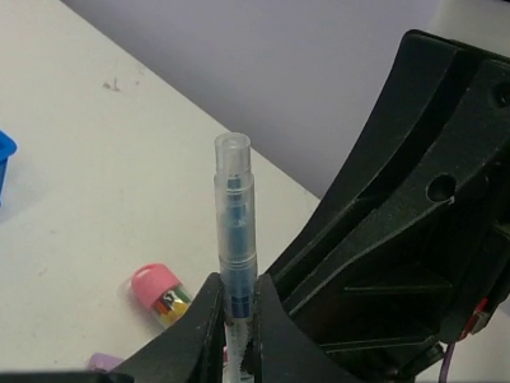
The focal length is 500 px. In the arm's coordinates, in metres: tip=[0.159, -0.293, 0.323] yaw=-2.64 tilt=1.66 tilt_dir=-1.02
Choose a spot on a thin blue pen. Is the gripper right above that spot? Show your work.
Thin blue pen: at (234, 236)
Going straight down, the gripper lands at: (237, 308)
Error right in the picture ≈ -0.013 m
Error up in the picture ≈ -0.002 m
Picture right, in the arm's axes = (cos(yaw), sin(yaw)) = (cos(-2.64), sin(-2.64)) = (-0.877, -0.481)
Picture up, in the arm's axes = (-sin(yaw), cos(yaw)) = (0.481, -0.877)
Move = error right × picture right + error up × picture up = -0.013 × (-0.877, -0.481) + (-0.002) × (0.481, -0.877) = (0.010, 0.008) m
Goal = tip + move = (0.159, -0.293) + (0.010, 0.008) = (0.169, -0.285) m
Length of the move = √(0.010² + 0.008²) = 0.013 m
Lined up (within 0.02 m)? 0.013 < 0.02, so yes
